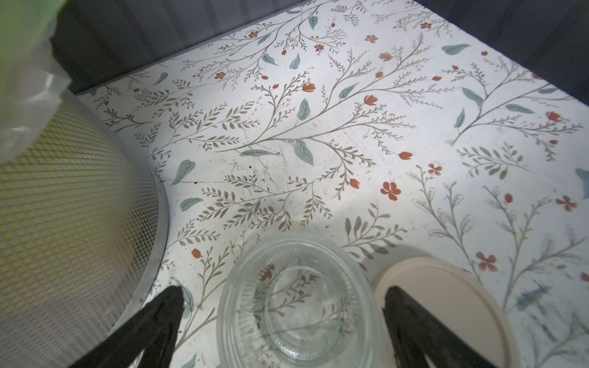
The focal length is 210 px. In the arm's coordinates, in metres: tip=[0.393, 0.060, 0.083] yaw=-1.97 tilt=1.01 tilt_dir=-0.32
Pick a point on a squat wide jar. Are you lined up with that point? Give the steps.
Squat wide jar: pixel (296, 303)
Spot straight below the gripper: (298, 304)
Gap right in the picture: about -0.002 m
Gap up in the picture: about 0.001 m
Picture right, in the arm's axes = (cos(yaw), sin(yaw)) = (cos(-1.97), sin(-1.97)) = (-0.389, -0.921)
Picture up, in the arm's axes = (-sin(yaw), cos(yaw)) = (0.921, -0.389)
Move = gap right * picture right + gap up * picture up = -0.002 * (-0.389, -0.921) + 0.001 * (0.921, -0.389) = (0.002, 0.001) m
New position = tip + move = (0.393, 0.060) + (0.002, 0.001) = (0.395, 0.061) m
Distance to move = sqrt(0.002^2 + 0.001^2) = 0.002 m
Lined up (within 0.02 m)? 0.002 < 0.02, so yes
